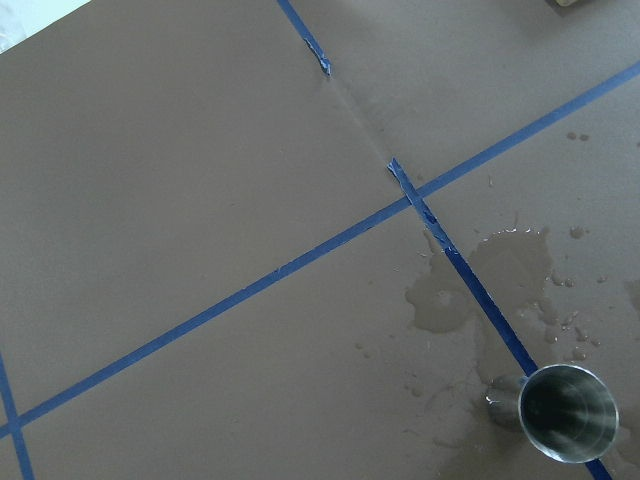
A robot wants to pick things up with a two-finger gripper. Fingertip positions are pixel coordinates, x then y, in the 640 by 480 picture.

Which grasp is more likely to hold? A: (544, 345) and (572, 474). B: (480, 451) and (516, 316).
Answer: A

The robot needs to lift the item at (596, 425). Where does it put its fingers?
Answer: [[546, 474], [558, 346]]

